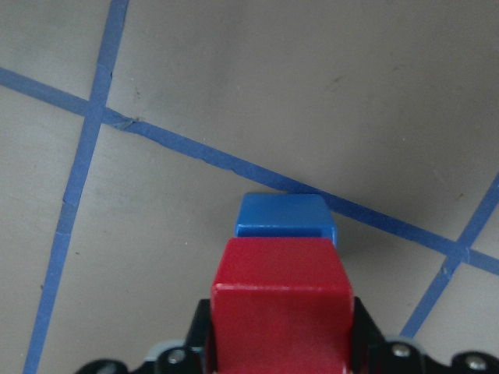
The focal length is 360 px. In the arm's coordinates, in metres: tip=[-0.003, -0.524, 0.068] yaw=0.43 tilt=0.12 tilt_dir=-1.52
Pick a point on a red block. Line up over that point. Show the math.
Red block: at (283, 295)
Where the gripper would land: (277, 317)
Offset right in the picture: about 0.002 m
Offset up in the picture: about 0.021 m
Picture right, in the arm's axes = (cos(yaw), sin(yaw)) = (cos(0.43), sin(0.43)) = (0.909, 0.417)
Picture up, in the arm's axes = (-sin(yaw), cos(yaw)) = (-0.417, 0.909)
Move = offset right * picture right + offset up * picture up = 0.002 * (0.909, 0.417) + 0.021 * (-0.417, 0.909) = (-0.007, 0.020) m
Target = tip + move = (-0.003, -0.524) + (-0.007, 0.020) = (-0.010, -0.504) m
Length of the move = sqrt((-0.007)^2 + 0.020^2) = 0.021 m
Lined up already (within 0.02 m)? 0.021 >= 0.02, so no
